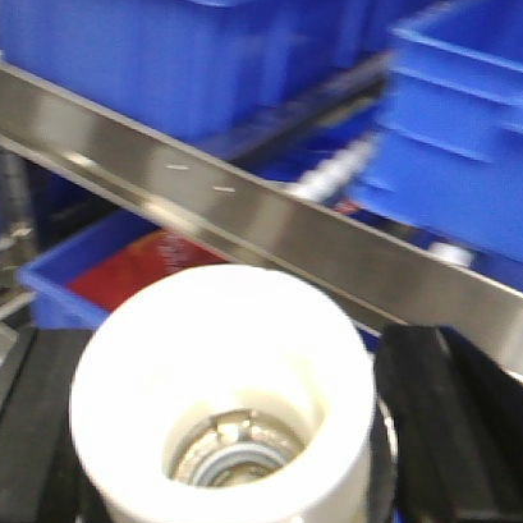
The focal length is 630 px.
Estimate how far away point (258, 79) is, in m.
0.69
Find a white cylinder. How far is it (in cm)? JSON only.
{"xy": [224, 362], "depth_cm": 11.5}
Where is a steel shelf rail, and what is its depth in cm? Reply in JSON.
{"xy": [274, 228], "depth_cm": 60.0}
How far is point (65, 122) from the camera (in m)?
0.73
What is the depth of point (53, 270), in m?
1.08
